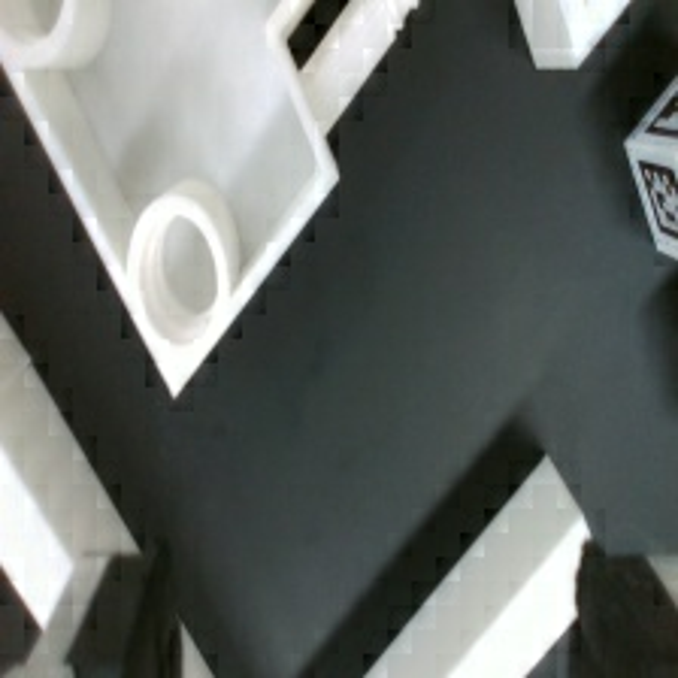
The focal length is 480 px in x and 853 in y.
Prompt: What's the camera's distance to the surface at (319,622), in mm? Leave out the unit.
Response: 212

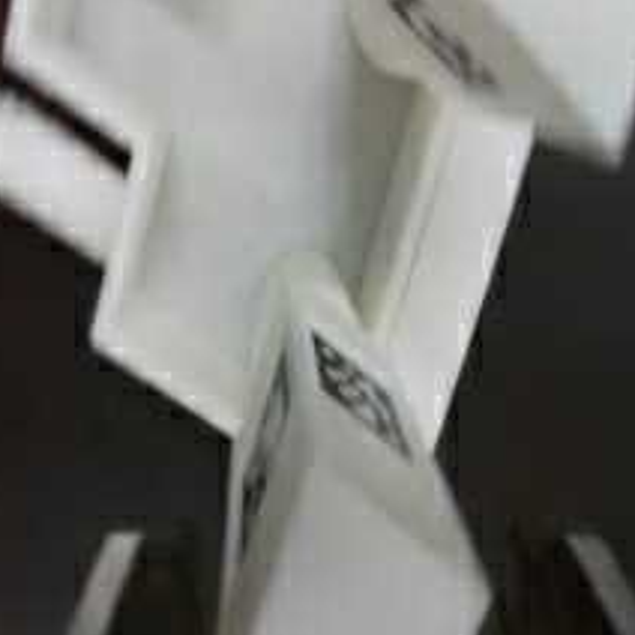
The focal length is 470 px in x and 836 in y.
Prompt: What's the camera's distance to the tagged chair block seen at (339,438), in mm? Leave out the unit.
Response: 77

